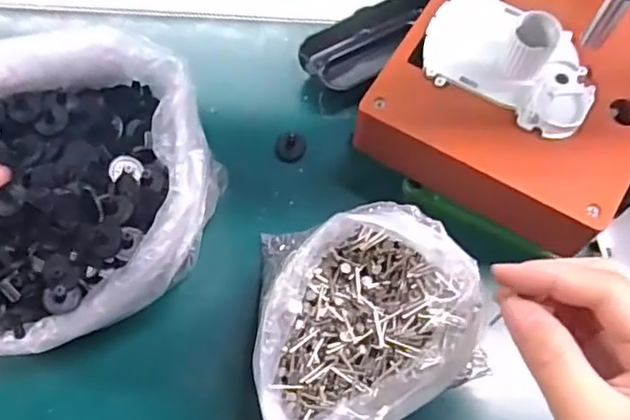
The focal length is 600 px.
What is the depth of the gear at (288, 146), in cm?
41.4
